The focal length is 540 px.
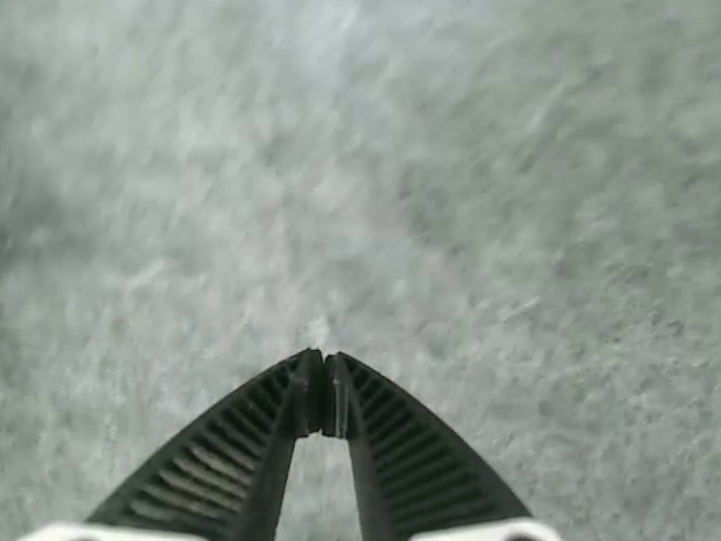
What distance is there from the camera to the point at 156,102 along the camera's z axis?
156 mm

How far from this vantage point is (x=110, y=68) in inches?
6.05

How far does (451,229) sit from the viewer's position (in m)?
0.162

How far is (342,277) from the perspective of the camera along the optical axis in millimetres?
167

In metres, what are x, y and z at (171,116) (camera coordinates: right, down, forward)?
(-0.054, -0.044, 0.156)

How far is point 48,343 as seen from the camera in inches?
6.94

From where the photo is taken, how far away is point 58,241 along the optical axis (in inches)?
6.58

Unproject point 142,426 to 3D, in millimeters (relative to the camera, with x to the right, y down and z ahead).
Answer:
(-73, 52, 184)

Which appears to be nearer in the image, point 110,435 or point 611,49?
point 611,49

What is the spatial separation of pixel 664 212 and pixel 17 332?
0.664ft

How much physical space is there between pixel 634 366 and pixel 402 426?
10.3cm

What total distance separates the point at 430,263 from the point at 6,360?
14.0cm

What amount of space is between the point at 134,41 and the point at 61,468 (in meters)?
0.142

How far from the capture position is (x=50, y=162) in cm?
16.1

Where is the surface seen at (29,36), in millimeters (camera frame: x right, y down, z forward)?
(-91, -65, 152)

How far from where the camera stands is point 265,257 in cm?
16.6

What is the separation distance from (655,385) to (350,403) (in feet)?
0.372

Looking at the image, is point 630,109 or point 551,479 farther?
point 551,479

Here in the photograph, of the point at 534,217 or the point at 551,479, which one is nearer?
the point at 534,217

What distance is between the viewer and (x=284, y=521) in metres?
0.193
